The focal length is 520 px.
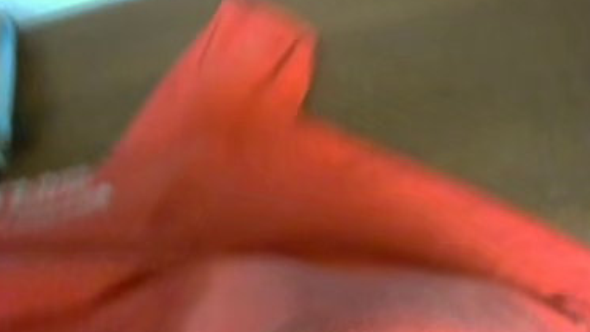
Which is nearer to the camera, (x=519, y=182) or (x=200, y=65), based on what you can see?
(x=519, y=182)

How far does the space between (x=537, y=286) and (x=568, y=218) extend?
7.7 centimetres

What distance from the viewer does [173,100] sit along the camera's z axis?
2.163ft

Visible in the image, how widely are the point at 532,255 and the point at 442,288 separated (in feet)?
0.303

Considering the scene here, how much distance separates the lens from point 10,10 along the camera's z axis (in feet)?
2.550

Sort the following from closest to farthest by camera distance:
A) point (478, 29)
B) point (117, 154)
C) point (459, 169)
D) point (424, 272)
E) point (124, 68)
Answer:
point (424, 272)
point (459, 169)
point (478, 29)
point (117, 154)
point (124, 68)

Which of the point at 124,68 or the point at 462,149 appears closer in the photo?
the point at 462,149

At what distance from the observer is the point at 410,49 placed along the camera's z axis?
60.1cm

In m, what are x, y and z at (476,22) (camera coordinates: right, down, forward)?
(0.213, -0.167, 0.589)

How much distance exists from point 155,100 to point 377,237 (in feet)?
1.130

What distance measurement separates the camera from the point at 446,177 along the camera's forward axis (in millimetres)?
532

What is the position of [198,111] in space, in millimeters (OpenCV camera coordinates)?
(-119, -68, 644)

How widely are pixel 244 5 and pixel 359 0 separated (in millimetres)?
157

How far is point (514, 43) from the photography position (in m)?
0.566

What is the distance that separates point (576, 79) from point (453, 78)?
0.419 ft

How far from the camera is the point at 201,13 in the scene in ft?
2.347

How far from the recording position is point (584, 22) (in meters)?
0.550

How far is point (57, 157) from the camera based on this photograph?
2.286 feet

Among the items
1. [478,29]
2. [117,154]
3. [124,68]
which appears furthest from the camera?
[124,68]

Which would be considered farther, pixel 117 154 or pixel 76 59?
pixel 76 59

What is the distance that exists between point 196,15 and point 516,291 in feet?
1.753

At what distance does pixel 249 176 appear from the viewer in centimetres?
58.4

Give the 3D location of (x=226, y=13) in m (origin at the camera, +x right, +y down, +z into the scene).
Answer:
(-0.090, -0.205, 0.695)
